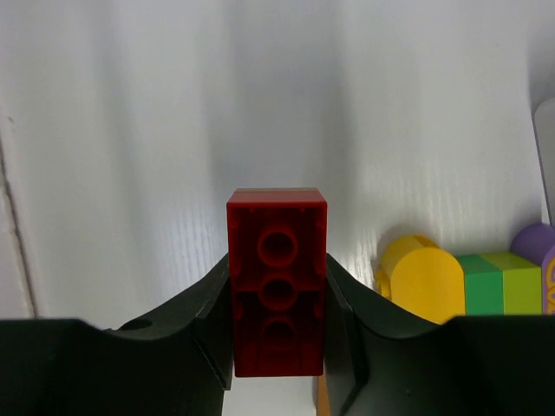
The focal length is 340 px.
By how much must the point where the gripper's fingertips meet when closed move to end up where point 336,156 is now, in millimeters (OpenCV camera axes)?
(35, -55, 57)

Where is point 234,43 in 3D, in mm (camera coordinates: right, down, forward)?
(-29, -101, 203)

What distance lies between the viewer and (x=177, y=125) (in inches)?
8.39

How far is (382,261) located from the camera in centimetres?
20.8

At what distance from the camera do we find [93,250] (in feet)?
0.76

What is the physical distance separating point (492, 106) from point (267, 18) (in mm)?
140

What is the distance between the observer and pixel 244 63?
20.4 centimetres

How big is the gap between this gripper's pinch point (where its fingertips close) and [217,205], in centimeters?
8.4

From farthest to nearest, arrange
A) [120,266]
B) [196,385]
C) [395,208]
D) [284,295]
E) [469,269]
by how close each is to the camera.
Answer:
[120,266]
[395,208]
[469,269]
[284,295]
[196,385]

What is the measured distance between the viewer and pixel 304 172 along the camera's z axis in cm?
20.9

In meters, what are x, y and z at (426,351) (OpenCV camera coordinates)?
(0.018, 0.018, 0.044)

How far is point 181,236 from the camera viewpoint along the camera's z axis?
8.80 inches

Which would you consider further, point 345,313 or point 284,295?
point 284,295

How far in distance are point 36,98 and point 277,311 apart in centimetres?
21.9

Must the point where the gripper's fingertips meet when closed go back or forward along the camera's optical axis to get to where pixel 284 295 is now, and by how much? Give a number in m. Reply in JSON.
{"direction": "back", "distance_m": 0.037}

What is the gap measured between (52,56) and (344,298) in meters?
0.24

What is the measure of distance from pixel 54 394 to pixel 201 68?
0.673 feet

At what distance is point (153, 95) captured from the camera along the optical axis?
212 millimetres

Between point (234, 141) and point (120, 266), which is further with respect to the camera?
point (120, 266)

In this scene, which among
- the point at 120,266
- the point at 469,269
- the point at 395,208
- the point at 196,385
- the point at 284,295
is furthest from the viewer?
the point at 120,266

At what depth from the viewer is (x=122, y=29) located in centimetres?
20.8

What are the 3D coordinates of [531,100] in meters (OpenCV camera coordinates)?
(0.140, -0.063, 0.190)

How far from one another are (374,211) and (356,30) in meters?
0.11

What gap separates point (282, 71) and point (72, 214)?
0.17m

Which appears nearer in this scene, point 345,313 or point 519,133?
point 345,313

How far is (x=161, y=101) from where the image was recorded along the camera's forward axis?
21.2 centimetres

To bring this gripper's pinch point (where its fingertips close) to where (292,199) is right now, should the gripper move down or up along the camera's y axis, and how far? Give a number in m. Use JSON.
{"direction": "up", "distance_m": 0.026}
